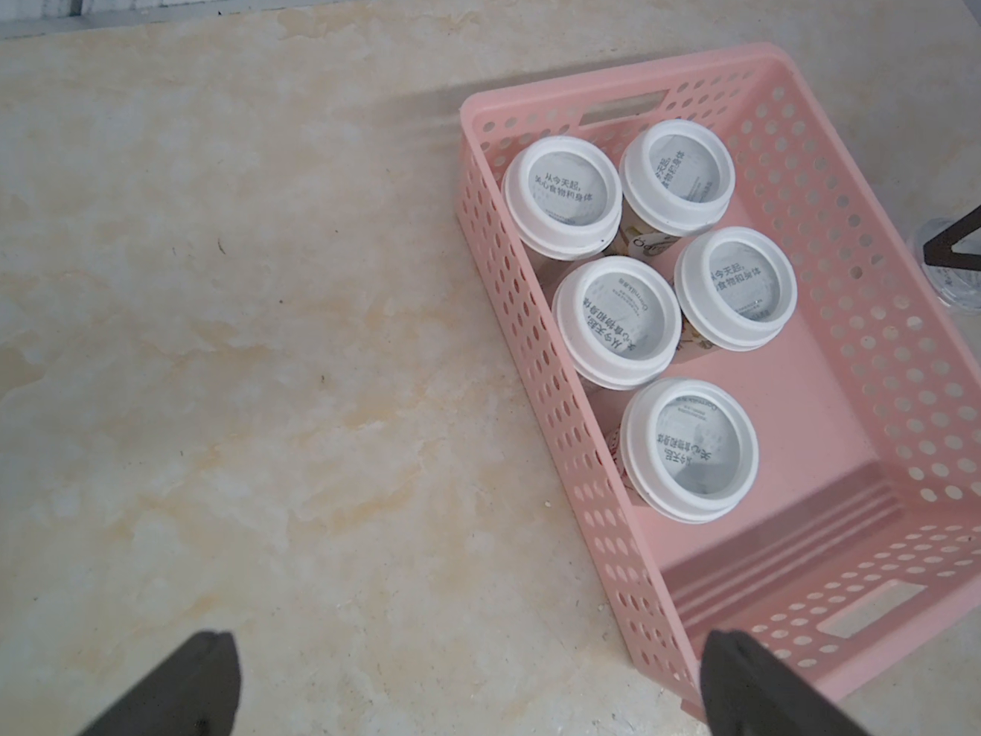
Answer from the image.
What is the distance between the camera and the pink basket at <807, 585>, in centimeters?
31.3
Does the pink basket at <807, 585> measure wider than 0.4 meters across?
no
